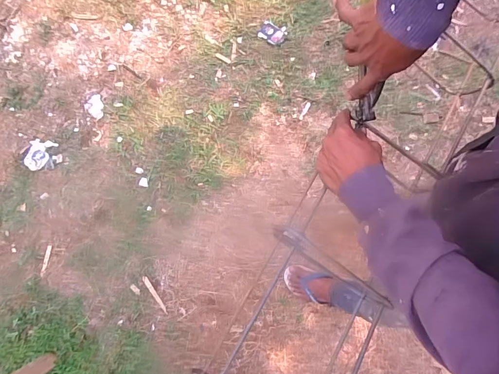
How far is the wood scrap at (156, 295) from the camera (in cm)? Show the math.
Endpoints: (143, 276), (166, 314)
True size ≈ 15.7 cm
Apparent size = √((166 - 143)² + (314 - 276)²) = 44 px
Focal length ≈ 340 px
Distance from the camera = focal length × true size / apparent size = 340 × 15.7 / 44 = 121.3 cm
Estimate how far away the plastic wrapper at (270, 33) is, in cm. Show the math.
Endpoints: (259, 29), (286, 38)
True size ≈ 11.9 cm
Apparent size = √((286 - 259)² + (38 - 29)²) = 28 px
Distance from the camera = focal length × true size / apparent size = 340 × 11.9 / 28 = 144.5 cm
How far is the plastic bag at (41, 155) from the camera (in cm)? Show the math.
Endpoints: (23, 158), (62, 158)
True size ≈ 14.8 cm
Apparent size = 62 - 23 = 39 px
Distance from the camera = focal length × true size / apparent size = 340 × 14.8 / 39 = 129.0 cm
